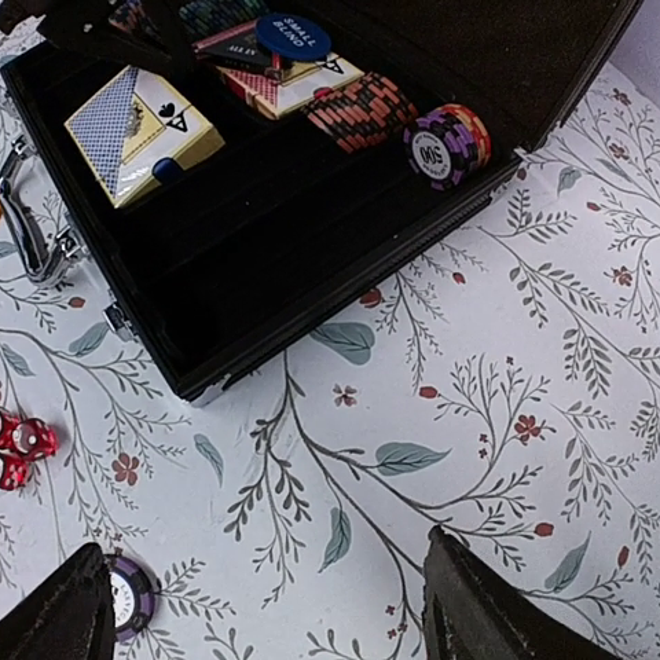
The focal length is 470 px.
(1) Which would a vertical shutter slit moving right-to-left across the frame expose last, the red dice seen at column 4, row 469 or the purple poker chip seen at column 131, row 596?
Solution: The red dice.
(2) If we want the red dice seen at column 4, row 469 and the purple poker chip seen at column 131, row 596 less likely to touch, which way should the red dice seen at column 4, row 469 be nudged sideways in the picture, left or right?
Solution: Left.
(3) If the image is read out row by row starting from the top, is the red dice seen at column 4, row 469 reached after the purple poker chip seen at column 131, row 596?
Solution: No.
